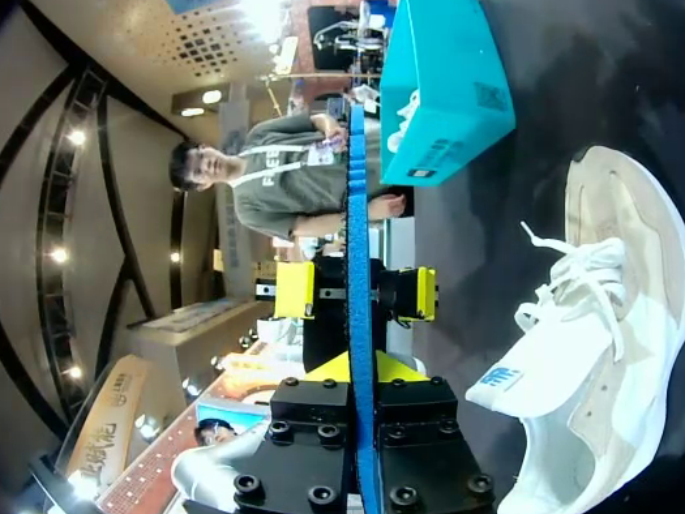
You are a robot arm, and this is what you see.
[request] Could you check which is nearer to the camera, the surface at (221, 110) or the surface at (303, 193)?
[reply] The surface at (303, 193)
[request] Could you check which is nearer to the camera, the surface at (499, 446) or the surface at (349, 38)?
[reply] The surface at (499, 446)
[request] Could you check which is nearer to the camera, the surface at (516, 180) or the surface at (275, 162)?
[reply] The surface at (516, 180)
